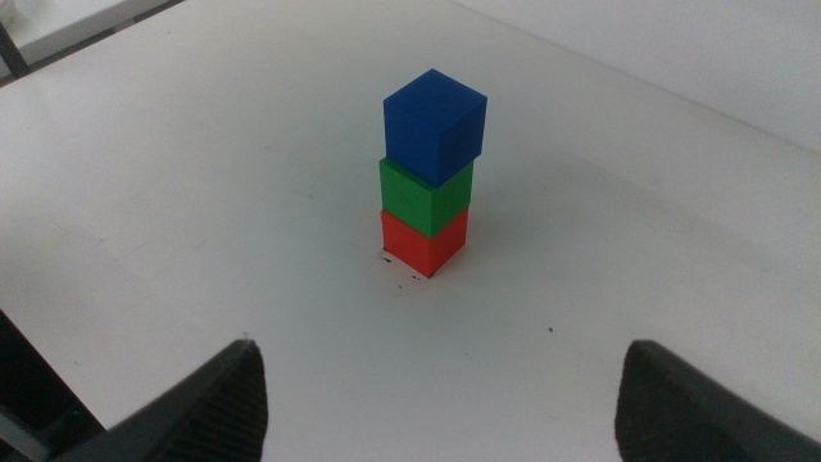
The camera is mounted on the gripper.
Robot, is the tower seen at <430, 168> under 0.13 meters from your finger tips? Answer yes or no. No.
